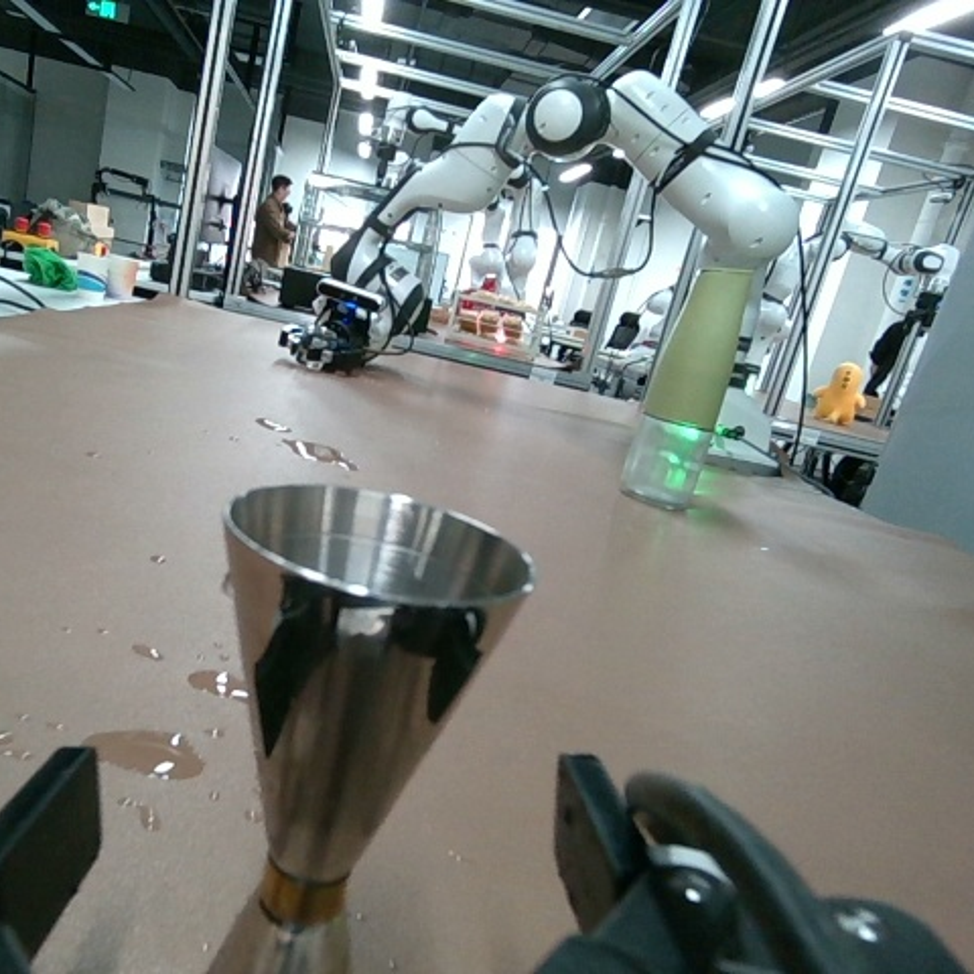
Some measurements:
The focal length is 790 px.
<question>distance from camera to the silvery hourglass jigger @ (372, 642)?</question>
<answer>3.9 inches</answer>
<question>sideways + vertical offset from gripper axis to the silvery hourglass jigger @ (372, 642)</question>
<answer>0.4 inches right / 1.9 inches up</answer>
